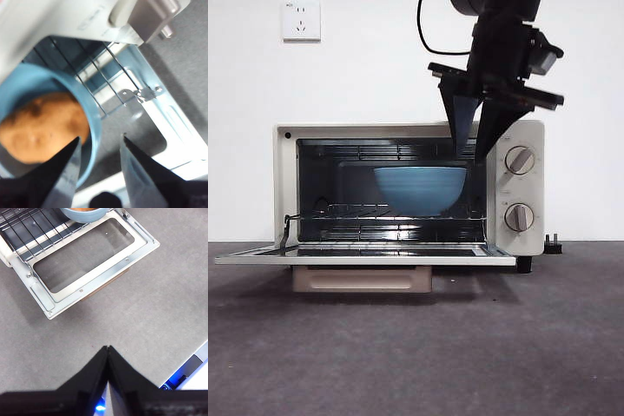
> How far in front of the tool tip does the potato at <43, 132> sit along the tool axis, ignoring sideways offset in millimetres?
About 28 mm
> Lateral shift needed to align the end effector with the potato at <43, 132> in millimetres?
Left by 49 mm
